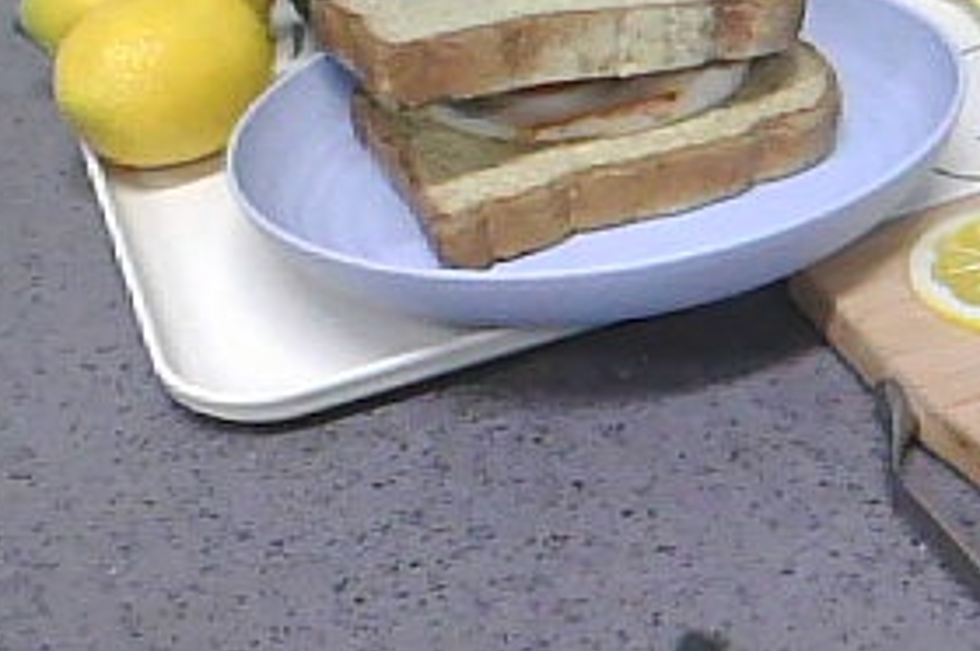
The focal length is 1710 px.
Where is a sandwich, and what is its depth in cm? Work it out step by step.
Position in the image: (544, 99)
Edges: (363, 140), (804, 14)
Span in pixels = √((804 − 363)² + (140 − 14)²) = 459 px
Actual span ≈ 14.1 cm
Depth = focal length × actual span / span in pixels = 1710 × 14.1 / 459 = 52.5 cm
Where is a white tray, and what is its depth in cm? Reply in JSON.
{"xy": [253, 344], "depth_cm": 50.2}
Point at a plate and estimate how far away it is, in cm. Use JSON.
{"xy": [309, 183], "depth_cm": 54.2}
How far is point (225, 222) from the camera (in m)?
0.56
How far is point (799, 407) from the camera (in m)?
0.47
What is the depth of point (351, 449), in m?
0.47
